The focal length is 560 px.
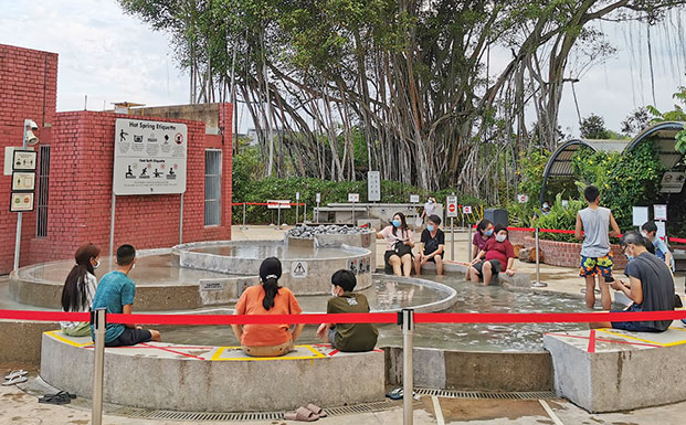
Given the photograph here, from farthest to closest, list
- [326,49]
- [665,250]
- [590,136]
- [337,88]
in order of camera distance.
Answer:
1. [590,136]
2. [337,88]
3. [326,49]
4. [665,250]

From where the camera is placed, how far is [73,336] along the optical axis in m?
4.79

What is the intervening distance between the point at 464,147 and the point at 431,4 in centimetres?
638

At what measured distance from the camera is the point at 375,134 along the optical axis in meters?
26.1

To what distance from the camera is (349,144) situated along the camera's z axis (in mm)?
26169

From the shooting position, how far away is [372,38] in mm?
21338

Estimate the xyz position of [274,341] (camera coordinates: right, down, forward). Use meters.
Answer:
(-0.54, 1.01, 4.36)

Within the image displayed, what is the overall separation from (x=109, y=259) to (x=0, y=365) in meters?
3.83

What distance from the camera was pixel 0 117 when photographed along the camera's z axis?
944 cm

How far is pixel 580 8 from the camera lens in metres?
21.6

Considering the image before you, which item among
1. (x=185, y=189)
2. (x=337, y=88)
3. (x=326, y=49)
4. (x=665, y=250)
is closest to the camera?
(x=665, y=250)

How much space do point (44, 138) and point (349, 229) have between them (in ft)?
20.3

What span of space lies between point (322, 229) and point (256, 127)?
52.3ft

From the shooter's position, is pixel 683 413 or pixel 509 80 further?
pixel 509 80

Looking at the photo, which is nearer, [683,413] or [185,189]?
[683,413]

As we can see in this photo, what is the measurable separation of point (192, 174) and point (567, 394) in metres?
9.47

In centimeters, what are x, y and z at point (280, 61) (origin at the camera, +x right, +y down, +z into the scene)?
(-271, -651, 2395)

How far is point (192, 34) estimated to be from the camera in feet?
74.8

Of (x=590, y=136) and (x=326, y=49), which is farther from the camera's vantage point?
(x=590, y=136)

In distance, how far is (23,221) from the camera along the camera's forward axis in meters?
9.93

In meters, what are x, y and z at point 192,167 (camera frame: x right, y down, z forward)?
(-3.29, -0.99, 12.17)

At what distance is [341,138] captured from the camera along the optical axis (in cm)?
3117

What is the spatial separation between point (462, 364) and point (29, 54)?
9.22 metres
